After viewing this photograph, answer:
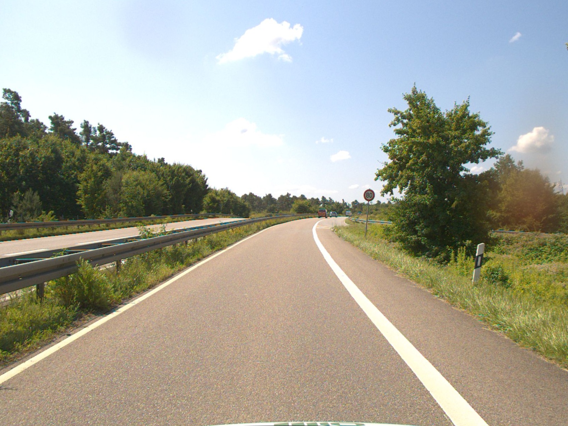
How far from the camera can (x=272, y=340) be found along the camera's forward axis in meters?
6.73

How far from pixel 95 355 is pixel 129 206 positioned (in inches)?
2357

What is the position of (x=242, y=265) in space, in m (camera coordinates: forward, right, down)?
(15.89, -1.15, 1.37)

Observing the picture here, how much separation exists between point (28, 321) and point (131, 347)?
162 centimetres

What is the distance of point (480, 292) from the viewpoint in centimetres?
954

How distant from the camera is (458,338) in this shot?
277 inches

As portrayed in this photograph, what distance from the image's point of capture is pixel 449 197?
20820mm

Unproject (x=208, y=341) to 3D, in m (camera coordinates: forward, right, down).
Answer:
(6.75, -0.89, 1.44)

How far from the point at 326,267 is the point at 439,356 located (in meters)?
9.55

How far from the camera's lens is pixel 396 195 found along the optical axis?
23178 mm

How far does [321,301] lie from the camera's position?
9.66 m

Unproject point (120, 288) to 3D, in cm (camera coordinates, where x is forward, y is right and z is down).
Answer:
(976, -278, 121)

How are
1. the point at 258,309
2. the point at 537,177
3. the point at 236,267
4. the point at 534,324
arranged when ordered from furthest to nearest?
1. the point at 537,177
2. the point at 236,267
3. the point at 258,309
4. the point at 534,324

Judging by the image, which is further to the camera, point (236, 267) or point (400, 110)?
point (400, 110)

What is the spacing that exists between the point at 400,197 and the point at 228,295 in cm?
1421

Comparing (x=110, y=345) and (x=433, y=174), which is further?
(x=433, y=174)

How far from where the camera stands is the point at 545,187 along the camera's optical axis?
205 feet

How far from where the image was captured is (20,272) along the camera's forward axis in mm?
7112

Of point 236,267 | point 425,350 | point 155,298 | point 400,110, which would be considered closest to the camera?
point 425,350

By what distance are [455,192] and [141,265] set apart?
462 inches

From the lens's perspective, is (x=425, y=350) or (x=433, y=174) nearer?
(x=425, y=350)

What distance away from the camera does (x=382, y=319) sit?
8.22 meters

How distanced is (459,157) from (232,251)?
862 centimetres
